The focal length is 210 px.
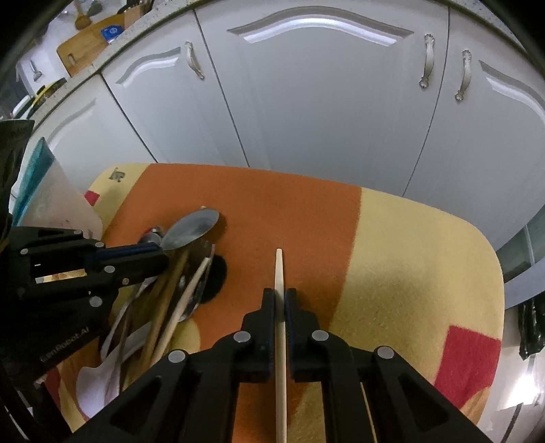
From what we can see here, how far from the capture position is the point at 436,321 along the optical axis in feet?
0.332

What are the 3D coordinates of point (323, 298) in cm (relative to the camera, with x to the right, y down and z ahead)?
(3.0, 3.5, 12.5)

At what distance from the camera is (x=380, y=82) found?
0.253 metres

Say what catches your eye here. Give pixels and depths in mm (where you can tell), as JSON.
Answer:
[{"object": "white plastic spoon", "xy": [98, 378]}, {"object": "orange-and-yellow cloth", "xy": [306, 211], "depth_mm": 156}, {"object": "single chopstick", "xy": [280, 327], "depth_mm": 114}]

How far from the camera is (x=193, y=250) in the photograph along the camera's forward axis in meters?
0.142

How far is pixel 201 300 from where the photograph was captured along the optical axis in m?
0.138

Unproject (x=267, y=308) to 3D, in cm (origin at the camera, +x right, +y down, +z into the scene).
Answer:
(-0.3, 3.4, 10.3)

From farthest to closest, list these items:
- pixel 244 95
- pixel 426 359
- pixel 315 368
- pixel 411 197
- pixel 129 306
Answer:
pixel 411 197, pixel 244 95, pixel 129 306, pixel 426 359, pixel 315 368

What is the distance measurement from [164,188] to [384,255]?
220mm

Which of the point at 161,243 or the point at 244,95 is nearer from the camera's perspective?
the point at 161,243

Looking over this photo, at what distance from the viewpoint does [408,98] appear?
0.252 m

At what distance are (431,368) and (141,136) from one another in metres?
0.945

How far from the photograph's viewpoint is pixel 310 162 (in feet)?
1.661

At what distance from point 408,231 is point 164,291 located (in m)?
0.187

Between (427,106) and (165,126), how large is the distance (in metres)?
0.708

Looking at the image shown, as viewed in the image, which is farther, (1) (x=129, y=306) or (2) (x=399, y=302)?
(1) (x=129, y=306)

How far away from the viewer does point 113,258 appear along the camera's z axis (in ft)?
0.349

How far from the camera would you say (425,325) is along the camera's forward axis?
0.336ft
